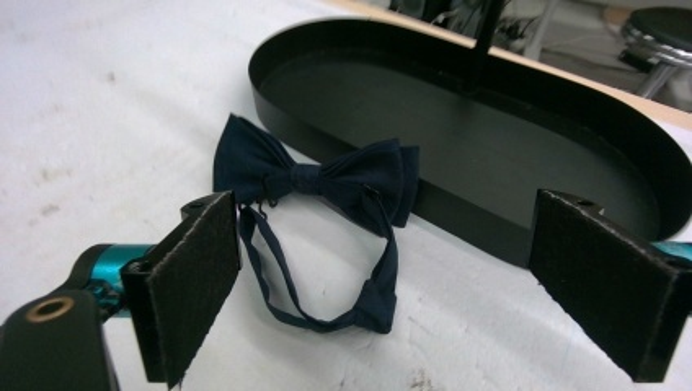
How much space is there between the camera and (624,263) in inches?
2.65

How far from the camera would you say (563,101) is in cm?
26.8

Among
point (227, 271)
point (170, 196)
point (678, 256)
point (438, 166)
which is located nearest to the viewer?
point (678, 256)

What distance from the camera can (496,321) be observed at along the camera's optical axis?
169 millimetres

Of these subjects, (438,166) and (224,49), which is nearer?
(438,166)

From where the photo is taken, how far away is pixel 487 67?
0.287m

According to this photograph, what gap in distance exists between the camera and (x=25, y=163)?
227 millimetres

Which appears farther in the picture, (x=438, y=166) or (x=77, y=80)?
(x=77, y=80)

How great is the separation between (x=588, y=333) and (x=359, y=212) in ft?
0.428

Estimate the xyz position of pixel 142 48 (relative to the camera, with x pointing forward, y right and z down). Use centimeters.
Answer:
(33.2, -19.1, -13.9)

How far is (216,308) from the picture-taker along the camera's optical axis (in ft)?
0.278

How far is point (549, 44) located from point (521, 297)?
2111 mm

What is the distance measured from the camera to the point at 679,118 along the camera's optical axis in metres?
0.312

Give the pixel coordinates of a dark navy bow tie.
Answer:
(319, 175)

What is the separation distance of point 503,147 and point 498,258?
96mm

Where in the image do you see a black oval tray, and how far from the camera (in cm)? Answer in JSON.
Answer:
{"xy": [490, 123], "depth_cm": 27.1}

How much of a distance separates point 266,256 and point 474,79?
0.218m

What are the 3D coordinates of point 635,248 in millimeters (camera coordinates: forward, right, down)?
(65, 54, 10)

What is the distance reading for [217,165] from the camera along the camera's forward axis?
20.4 centimetres
